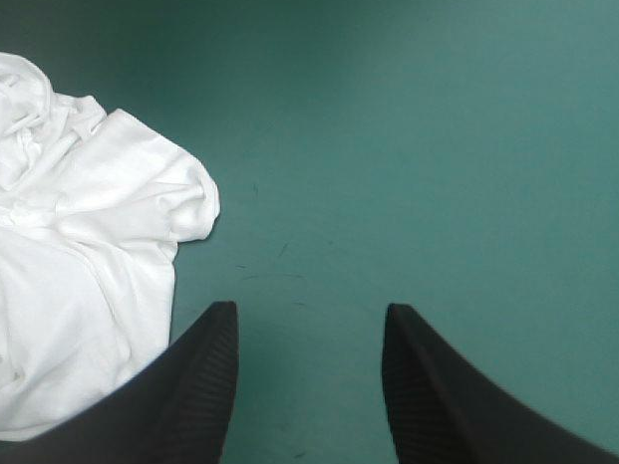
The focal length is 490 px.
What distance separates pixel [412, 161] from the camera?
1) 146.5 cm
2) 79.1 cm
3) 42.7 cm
3
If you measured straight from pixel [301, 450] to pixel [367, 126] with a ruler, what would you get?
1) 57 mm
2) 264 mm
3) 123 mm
2
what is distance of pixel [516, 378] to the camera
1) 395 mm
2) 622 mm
1
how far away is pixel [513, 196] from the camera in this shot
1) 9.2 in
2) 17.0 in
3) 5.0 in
2
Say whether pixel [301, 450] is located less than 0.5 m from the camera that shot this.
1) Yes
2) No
1
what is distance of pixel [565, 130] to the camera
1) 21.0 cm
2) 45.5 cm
2
